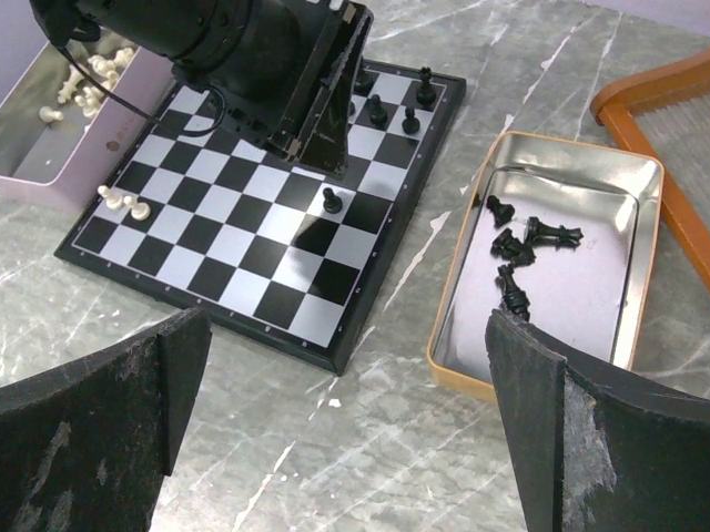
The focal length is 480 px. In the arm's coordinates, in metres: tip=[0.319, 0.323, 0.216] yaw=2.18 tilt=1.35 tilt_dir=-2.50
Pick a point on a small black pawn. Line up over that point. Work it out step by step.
Small black pawn: at (409, 124)
Spot straight below the gripper: (402, 426)
Offset right in the picture ~ 0.016 m
Offset up in the picture ~ 0.243 m
Picture right, in the arm's axes = (cos(yaw), sin(yaw)) = (cos(2.18), sin(2.18)) = (-0.572, 0.820)
Picture up, in the arm's axes = (-sin(yaw), cos(yaw)) = (-0.820, -0.572)
Move = offset right * picture right + offset up * picture up = 0.016 * (-0.572, 0.820) + 0.243 * (-0.820, -0.572) = (-0.208, -0.126) m
New position = tip + move = (0.319, 0.323) + (-0.208, -0.126) = (0.111, 0.197) m
Distance to move = sqrt((-0.208)**2 + (-0.126)**2) = 0.243 m
Lined up to begin with (within 0.02 m)? 0.243 >= 0.02, so no
